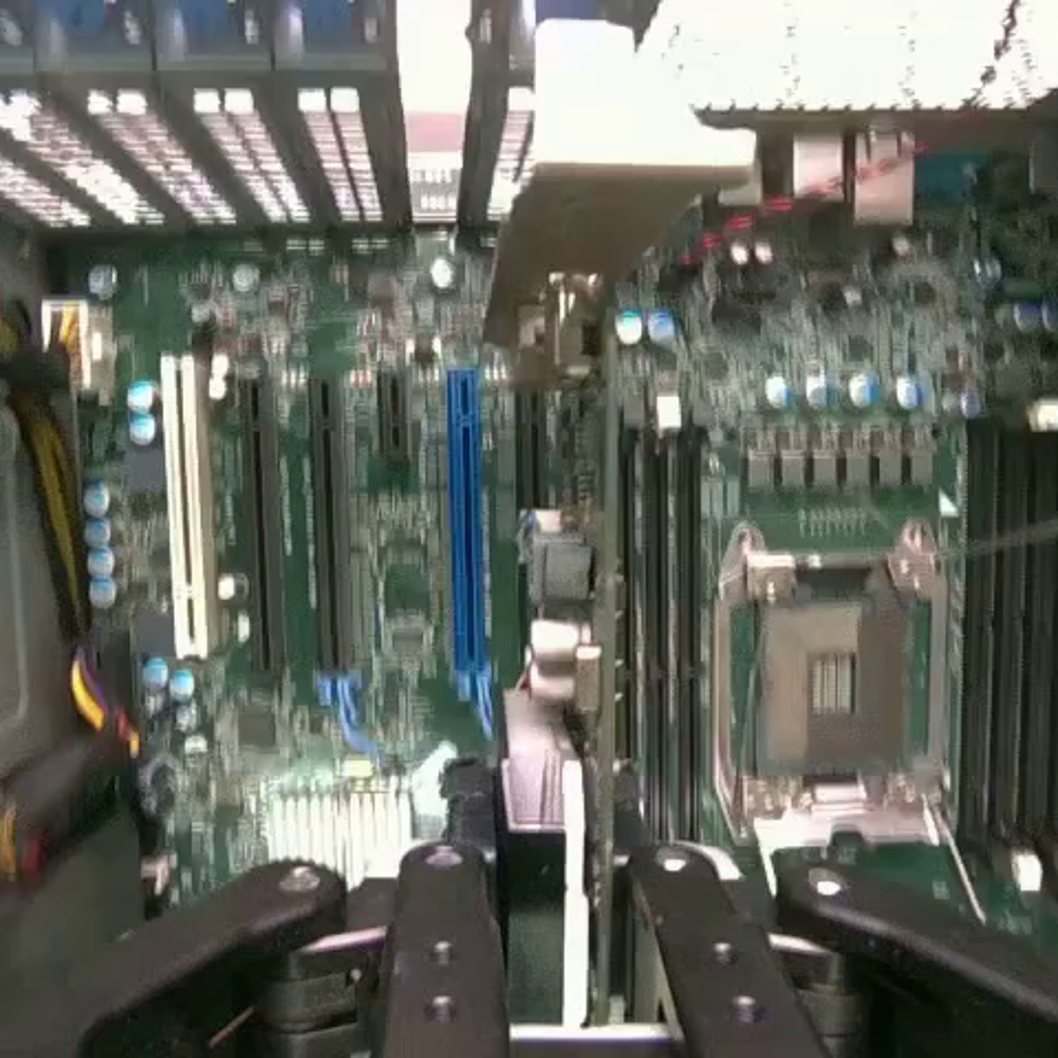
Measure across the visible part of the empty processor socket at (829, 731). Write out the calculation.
Physical size ≈ 8.8 cm
Endpoints: (829, 552), (829, 834)
Size in the image = 834 - 552 = 282 px
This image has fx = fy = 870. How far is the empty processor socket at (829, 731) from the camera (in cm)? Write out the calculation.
Distance = focal length * physical size / size in the image = 870 * 8.8 / 282 = 27.1 cm
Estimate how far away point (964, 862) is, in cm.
28.2
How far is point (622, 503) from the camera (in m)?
0.27
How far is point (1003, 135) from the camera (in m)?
0.25
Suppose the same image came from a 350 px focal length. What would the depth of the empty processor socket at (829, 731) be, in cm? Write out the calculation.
Distance = focal length * physical size / size in the image = 350 * 8.8 / 282 = 10.9 cm
